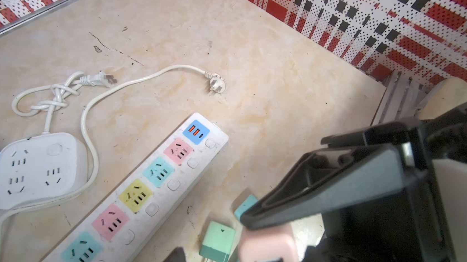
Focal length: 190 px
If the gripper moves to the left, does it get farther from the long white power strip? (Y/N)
N

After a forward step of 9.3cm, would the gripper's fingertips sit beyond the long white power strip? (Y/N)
N

